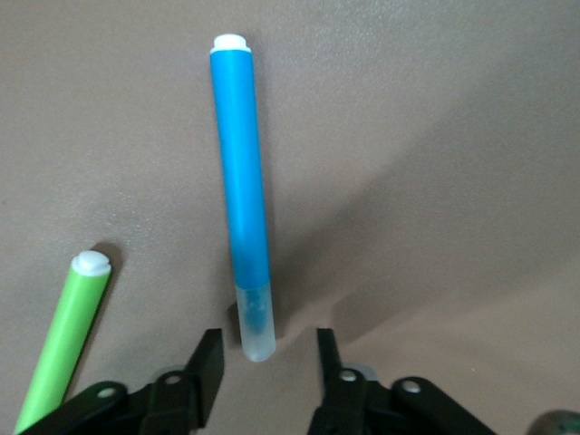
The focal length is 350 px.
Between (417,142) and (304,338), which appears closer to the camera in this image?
(417,142)

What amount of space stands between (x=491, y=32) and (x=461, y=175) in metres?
0.056

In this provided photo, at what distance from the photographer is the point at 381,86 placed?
5.50 inches

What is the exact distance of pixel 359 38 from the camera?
0.135m

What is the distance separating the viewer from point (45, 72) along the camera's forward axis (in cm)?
13.7

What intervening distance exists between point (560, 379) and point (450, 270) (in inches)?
3.36

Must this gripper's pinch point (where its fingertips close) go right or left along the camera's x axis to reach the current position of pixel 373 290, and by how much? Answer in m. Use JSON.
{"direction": "right", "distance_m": 0.048}

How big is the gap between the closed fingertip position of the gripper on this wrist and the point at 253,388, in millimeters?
27

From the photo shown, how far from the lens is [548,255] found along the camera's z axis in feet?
0.519

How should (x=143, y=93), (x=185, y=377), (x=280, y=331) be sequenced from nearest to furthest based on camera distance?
(x=185, y=377), (x=143, y=93), (x=280, y=331)

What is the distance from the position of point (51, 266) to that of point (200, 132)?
0.092m

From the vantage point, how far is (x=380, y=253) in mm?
157

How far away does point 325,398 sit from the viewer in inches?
4.13

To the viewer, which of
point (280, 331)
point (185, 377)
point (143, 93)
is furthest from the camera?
point (280, 331)

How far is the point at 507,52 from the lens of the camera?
0.137 metres

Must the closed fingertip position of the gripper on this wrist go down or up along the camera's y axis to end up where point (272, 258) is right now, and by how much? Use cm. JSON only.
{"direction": "up", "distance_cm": 4.2}

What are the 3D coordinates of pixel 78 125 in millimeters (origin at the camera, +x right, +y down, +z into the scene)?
(-87, -38, 142)

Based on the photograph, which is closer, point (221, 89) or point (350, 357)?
point (221, 89)

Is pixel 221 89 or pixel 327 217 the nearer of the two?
pixel 221 89

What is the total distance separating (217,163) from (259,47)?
0.159 ft

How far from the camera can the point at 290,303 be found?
0.526 ft

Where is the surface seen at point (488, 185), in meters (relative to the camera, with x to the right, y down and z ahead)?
(0.085, -0.014, 0.150)

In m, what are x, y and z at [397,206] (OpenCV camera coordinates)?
(0.046, -0.006, 0.152)

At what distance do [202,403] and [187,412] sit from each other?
36 mm

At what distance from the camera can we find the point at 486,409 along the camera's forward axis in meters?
0.178

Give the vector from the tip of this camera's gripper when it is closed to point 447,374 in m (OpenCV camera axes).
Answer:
(0.088, 0.018, 0.009)

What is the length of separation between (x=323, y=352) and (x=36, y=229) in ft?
0.440
